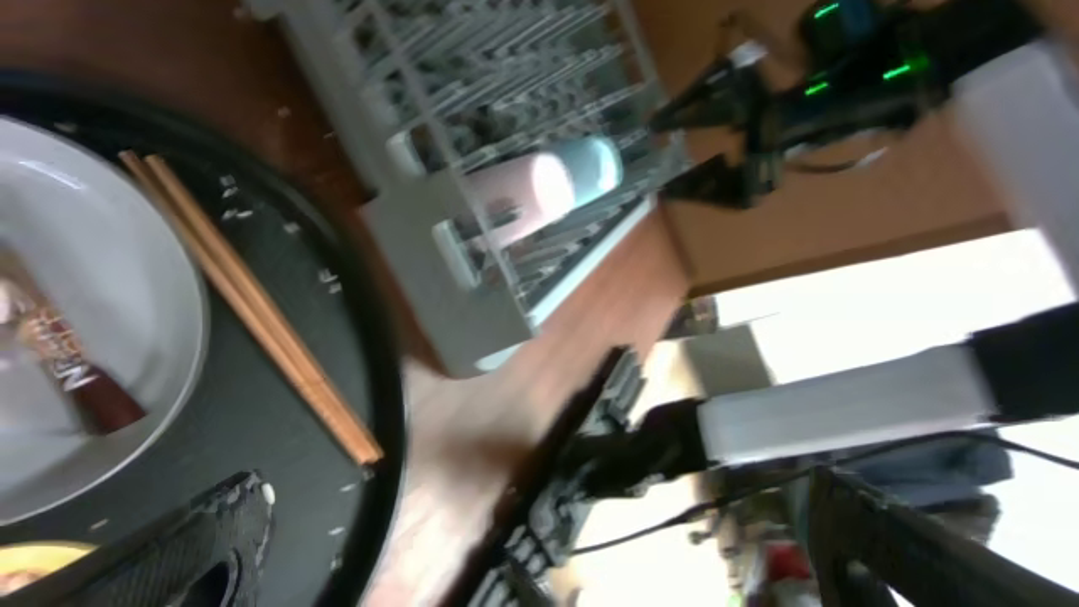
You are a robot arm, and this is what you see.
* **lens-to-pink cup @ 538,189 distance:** 0.456m.
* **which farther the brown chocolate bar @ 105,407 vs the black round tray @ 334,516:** The black round tray.
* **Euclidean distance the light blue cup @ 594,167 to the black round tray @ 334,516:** 0.377m.
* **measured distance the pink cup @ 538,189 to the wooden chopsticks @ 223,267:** 0.239m.
